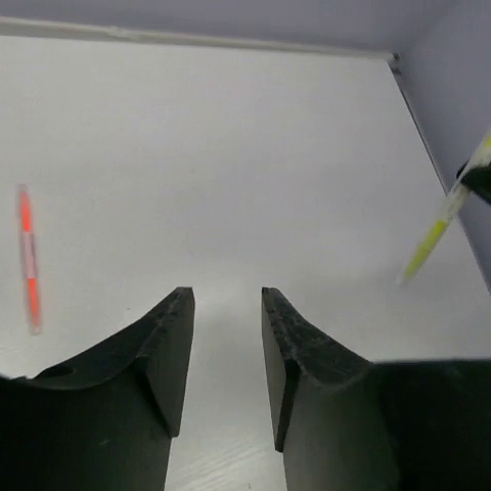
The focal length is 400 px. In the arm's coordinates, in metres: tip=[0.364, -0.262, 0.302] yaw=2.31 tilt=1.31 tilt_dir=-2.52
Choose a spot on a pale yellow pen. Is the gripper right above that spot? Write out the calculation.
Pale yellow pen: at (485, 152)
Where the gripper would land: (118, 370)
Offset right in the picture ≈ 0.151 m
Offset up in the picture ≈ 0.095 m
Picture right, in the arm's axes = (cos(yaw), sin(yaw)) = (cos(2.31), sin(2.31)) = (-0.674, 0.739)
Picture up, in the arm's axes = (-sin(yaw), cos(yaw)) = (-0.739, -0.674)
Move = offset right * picture right + offset up * picture up = 0.151 * (-0.674, 0.739) + 0.095 * (-0.739, -0.674) = (-0.172, 0.048) m
Target = tip + move = (0.364, -0.262) + (-0.172, 0.048) = (0.192, -0.214) m
Length of the move = sqrt((-0.172)^2 + 0.048^2) = 0.179 m
Lined up (within 0.02 m)? 0.179 >= 0.02, so no
